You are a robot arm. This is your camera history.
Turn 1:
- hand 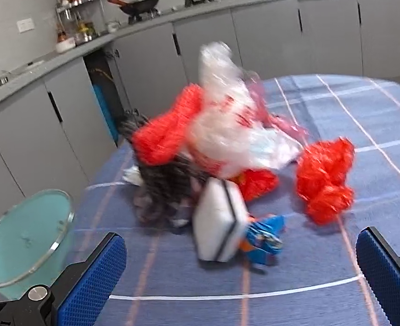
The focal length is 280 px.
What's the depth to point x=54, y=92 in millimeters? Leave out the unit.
1146
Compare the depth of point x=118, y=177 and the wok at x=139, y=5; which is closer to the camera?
point x=118, y=177
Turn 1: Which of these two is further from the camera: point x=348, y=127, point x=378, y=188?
point x=348, y=127
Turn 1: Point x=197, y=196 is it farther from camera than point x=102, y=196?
no
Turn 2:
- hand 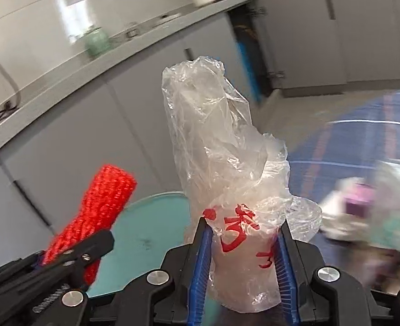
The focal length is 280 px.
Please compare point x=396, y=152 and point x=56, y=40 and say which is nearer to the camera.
point x=396, y=152
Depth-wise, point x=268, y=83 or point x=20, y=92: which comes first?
point x=20, y=92
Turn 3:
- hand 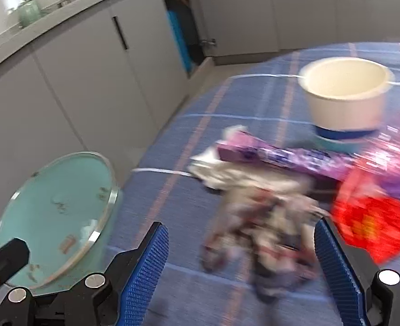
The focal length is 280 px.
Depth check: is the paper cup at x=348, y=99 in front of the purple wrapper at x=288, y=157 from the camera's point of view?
yes
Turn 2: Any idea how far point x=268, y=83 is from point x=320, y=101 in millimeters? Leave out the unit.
390
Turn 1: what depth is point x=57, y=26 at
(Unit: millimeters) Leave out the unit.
1943
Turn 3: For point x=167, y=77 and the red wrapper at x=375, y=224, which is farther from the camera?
point x=167, y=77
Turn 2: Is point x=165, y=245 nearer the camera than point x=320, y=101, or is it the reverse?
point x=165, y=245
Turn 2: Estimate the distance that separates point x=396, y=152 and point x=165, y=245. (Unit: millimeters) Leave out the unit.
380
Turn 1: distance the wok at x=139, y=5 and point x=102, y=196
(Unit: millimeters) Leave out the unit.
1839
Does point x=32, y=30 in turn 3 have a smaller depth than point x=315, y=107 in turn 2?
yes
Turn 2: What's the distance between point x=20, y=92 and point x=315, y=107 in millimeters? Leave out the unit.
1643
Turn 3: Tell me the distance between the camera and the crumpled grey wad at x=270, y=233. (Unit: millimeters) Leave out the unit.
178
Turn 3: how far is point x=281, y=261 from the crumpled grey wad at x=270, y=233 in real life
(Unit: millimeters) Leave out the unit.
22
